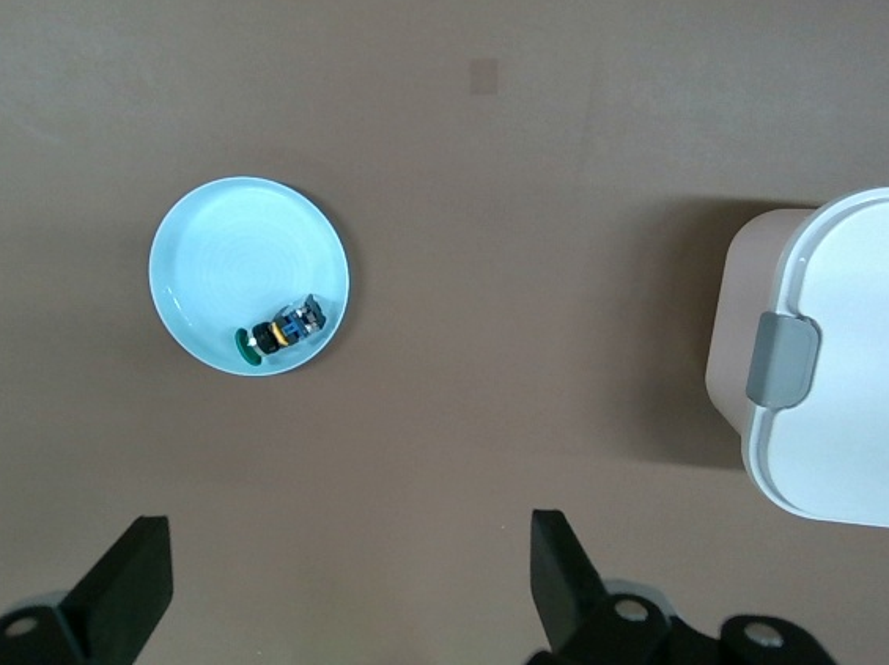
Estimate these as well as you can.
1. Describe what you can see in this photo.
A round light blue plate sits on a plain brownish surface, with a small toy-like object with dark and green parts on it. On the right is a pale container with a white lid and a latch, partly out of view. Two black gripper fingers show at the bottom edge.
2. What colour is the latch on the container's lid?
The latch is grey.
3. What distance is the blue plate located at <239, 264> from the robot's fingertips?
433 mm.
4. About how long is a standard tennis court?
About 24 metres
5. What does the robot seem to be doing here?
It seems to be handling a small toy-like object, either picking it up from a plate or having just put it there.
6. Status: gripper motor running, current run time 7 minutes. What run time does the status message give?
7 minutes
